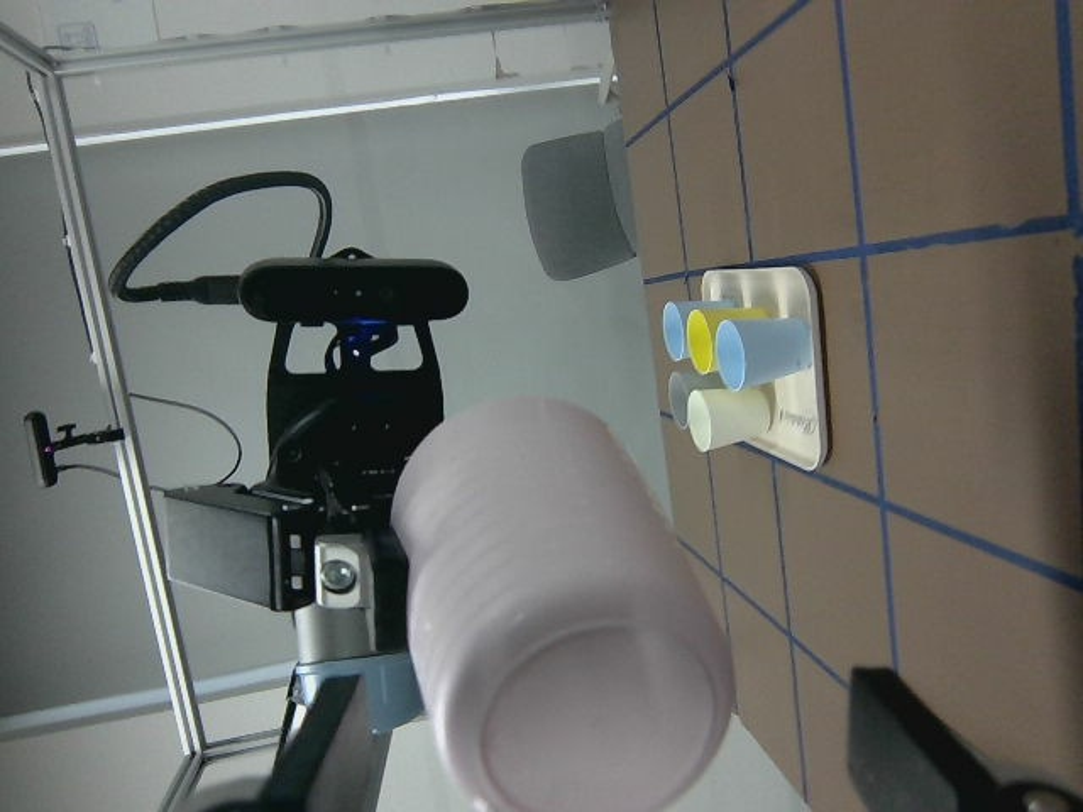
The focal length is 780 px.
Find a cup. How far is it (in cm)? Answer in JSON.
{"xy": [762, 351], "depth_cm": 81.7}
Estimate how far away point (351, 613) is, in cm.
28.6
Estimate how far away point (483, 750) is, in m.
0.157
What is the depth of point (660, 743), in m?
0.167
